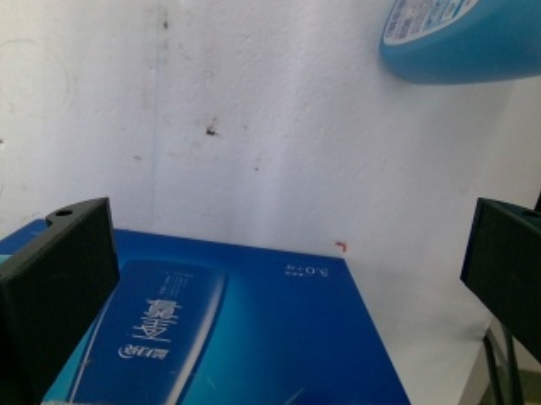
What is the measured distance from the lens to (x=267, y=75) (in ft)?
0.83

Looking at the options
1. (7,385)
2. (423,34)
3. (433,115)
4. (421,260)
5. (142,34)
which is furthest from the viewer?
(421,260)

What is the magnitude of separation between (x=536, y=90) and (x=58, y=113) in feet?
1.12

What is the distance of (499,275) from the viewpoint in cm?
8.9

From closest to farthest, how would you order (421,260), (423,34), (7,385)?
(7,385) < (423,34) < (421,260)

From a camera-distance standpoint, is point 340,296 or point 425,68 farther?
point 340,296

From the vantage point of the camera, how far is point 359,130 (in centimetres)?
26.9

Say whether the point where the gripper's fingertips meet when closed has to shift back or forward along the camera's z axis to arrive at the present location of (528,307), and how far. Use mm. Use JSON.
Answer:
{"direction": "back", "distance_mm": 33}

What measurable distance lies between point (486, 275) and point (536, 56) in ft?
0.26

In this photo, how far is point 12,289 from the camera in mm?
60

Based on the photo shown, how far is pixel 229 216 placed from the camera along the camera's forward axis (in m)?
0.29

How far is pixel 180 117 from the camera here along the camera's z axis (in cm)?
26.0

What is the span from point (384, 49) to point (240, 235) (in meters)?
0.17

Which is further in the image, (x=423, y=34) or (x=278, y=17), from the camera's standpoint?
(x=278, y=17)

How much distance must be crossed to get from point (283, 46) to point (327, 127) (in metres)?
0.06

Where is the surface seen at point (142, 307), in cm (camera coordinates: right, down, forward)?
(-6.9, 5.7, 19.6)

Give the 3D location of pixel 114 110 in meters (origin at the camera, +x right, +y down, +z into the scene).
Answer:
(-0.111, -0.066, 0.256)

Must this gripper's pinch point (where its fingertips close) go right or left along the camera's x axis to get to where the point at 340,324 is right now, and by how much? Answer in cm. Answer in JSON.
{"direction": "right", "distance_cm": 3.5}

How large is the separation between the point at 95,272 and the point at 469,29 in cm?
15.9

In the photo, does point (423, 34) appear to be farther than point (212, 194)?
No

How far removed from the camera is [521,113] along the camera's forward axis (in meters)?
0.27

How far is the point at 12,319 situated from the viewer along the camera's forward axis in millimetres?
60

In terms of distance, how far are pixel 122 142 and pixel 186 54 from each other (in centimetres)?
7.8

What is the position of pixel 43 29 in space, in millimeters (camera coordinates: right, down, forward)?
(-152, -116, 238)

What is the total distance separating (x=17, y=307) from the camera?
0.199 feet

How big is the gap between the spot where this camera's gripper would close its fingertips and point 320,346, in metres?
0.10

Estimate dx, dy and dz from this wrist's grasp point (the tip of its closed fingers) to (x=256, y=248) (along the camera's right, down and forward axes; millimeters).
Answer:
(-17, 29, 176)
